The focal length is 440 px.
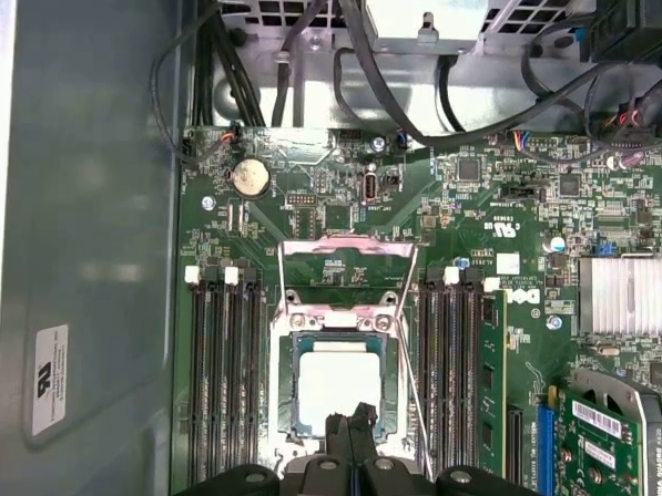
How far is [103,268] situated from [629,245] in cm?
27.3

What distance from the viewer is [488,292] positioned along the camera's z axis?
0.23m

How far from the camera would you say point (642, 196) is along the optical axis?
25.5cm

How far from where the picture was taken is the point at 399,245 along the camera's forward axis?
244 millimetres

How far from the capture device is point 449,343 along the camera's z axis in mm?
243

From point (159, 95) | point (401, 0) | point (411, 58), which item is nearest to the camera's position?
point (401, 0)

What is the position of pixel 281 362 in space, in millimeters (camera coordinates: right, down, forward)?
(-28, 63, 241)

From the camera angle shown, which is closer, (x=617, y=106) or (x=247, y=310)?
(x=247, y=310)

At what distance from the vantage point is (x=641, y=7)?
182 mm

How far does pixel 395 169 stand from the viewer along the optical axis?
9.90 inches

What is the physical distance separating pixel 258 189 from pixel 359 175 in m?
0.06

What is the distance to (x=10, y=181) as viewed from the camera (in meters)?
0.10

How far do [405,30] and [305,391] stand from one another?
17.8 cm

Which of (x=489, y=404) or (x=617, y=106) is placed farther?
(x=617, y=106)

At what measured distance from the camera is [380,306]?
243 millimetres

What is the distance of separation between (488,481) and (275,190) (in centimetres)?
18.2

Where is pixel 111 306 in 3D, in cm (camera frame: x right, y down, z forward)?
(-8.6, 2.3, 17.0)

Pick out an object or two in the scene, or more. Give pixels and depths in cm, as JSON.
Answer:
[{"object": "finned heatsink", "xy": [630, 296], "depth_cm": 24.2}]
